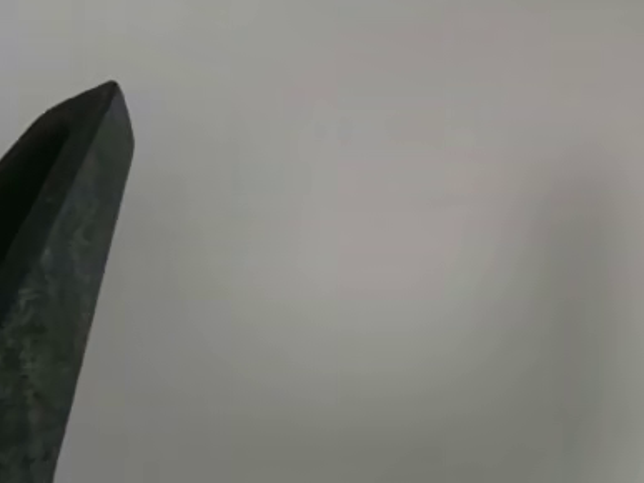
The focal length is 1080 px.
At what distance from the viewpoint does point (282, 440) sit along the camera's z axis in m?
0.218

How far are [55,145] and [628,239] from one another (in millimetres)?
135

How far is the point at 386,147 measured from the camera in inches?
9.14

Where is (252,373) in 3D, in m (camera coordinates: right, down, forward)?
(-0.013, 0.026, 0.224)

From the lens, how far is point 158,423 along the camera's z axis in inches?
8.89

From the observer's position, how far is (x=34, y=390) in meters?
0.094

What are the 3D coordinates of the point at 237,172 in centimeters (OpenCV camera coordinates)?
(-1.8, -1.6, 24.0)

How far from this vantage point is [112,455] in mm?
226

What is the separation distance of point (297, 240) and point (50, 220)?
0.134 meters

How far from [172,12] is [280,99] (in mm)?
38

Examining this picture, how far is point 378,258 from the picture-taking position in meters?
0.224

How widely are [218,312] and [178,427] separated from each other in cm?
2.4

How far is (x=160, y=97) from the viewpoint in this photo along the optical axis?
0.824 feet

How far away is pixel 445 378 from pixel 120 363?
6.9 centimetres

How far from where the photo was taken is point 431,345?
0.708 ft

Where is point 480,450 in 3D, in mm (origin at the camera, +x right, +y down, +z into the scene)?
(31, 39, 207)

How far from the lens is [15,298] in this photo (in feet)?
0.293

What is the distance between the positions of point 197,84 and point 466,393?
95 millimetres
